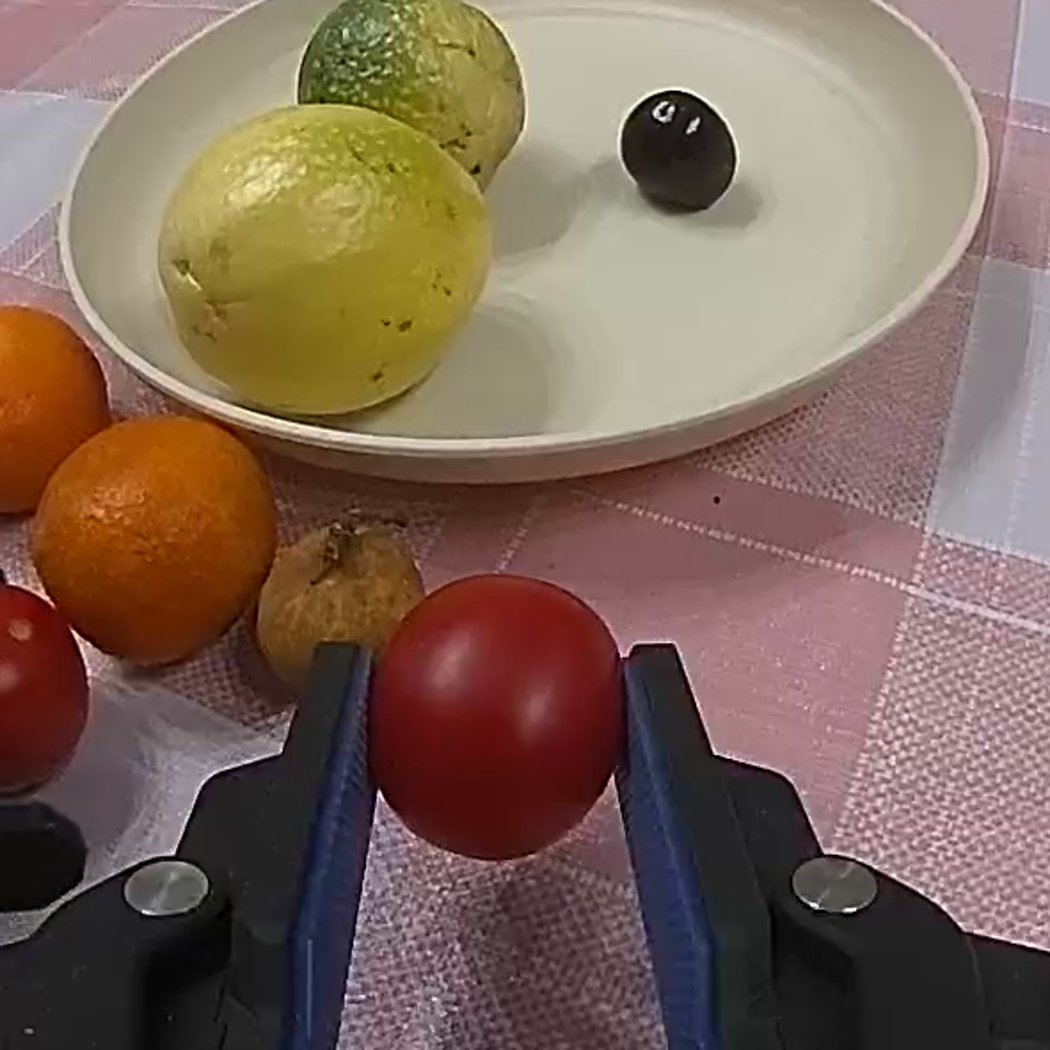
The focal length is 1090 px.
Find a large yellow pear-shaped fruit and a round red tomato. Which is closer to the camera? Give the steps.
Large yellow pear-shaped fruit: at (327, 242), depth ≈ 16.3 cm
Round red tomato: at (494, 692), depth ≈ 10.4 cm
Comparison: 10.4 < 16.3
Closer to the camera: round red tomato
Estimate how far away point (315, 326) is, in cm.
16.4
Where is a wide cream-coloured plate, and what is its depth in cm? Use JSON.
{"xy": [622, 338], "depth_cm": 20.4}
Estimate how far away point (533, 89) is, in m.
0.267
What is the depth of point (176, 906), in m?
0.068
